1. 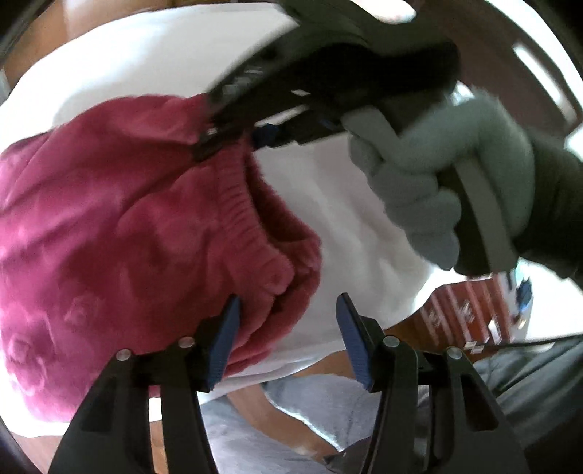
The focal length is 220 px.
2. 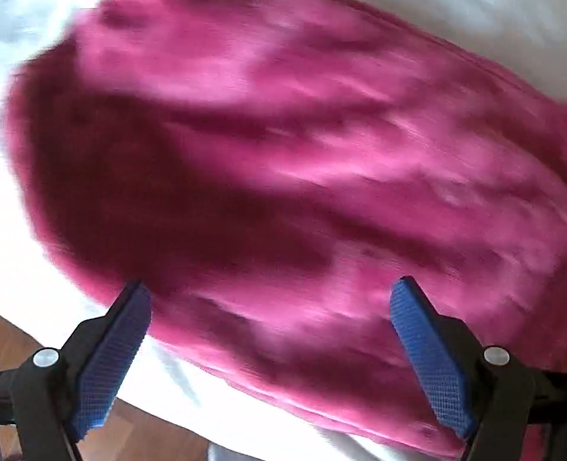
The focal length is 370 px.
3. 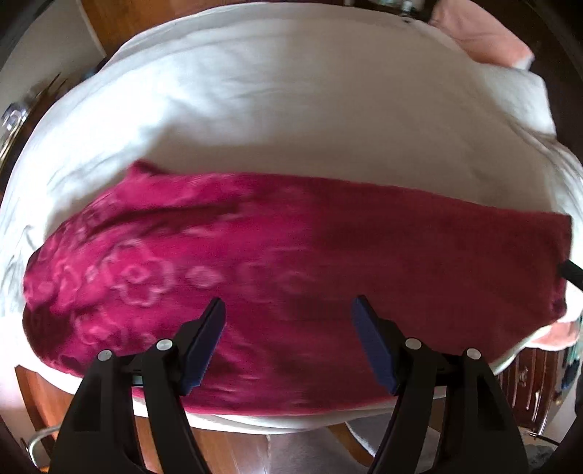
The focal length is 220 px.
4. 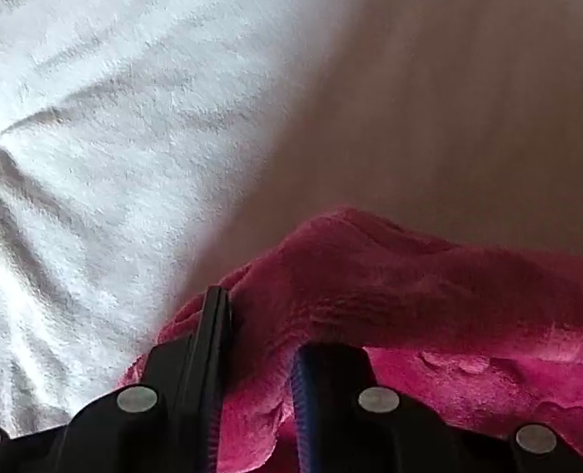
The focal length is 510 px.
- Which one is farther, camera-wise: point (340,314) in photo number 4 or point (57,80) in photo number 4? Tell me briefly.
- The farther one is point (57,80) in photo number 4.
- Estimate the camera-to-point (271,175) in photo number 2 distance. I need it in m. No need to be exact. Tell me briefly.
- 0.22 m.
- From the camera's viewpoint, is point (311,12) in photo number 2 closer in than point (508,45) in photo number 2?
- yes
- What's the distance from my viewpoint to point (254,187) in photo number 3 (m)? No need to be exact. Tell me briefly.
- Somewhere near 0.21 m.
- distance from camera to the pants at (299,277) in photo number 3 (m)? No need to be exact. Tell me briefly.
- Its depth is about 0.20 m.
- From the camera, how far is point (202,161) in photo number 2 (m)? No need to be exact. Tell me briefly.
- The depth is 0.21 m.
